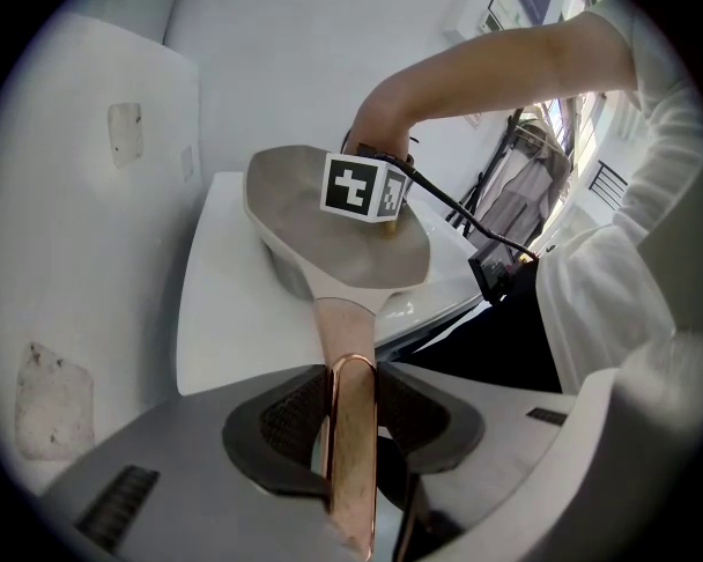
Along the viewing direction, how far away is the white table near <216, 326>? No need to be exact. 12 cm from the camera.
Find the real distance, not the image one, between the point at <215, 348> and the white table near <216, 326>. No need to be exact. Best guess: 2 cm.
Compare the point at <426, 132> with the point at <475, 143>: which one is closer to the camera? The point at <426, 132> sits closer.
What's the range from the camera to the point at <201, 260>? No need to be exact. It's about 15 cm away.
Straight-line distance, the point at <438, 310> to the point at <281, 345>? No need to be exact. Around 23 cm, point to point.
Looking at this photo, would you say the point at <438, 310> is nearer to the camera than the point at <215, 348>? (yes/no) no
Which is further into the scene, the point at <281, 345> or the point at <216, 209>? The point at <216, 209> is more distant.
